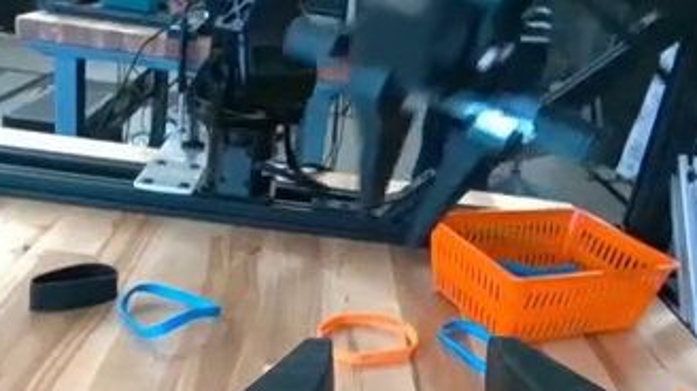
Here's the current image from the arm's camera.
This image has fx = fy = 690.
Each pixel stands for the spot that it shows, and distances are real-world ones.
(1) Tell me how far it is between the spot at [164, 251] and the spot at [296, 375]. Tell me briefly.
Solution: approx 446 mm
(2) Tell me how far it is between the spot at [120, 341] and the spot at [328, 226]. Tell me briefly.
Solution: approx 229 mm
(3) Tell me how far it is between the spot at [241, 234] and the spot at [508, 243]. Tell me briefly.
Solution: approx 216 mm
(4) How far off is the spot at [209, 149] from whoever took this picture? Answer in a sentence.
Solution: The depth is 577 mm.
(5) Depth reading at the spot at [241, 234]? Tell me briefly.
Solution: Approximately 563 mm.
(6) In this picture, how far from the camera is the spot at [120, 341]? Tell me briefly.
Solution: About 392 mm.
